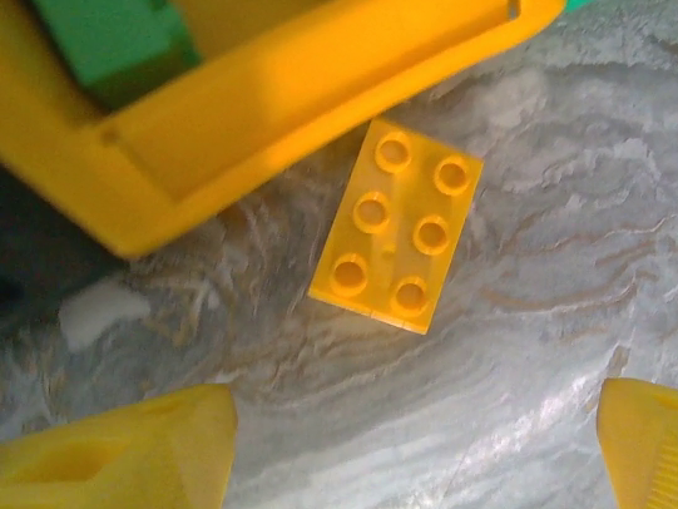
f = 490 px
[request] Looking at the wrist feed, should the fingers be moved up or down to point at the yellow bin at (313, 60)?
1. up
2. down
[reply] 1
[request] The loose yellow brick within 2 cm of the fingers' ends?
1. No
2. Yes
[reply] 1
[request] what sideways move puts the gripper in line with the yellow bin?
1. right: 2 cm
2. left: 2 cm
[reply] 2
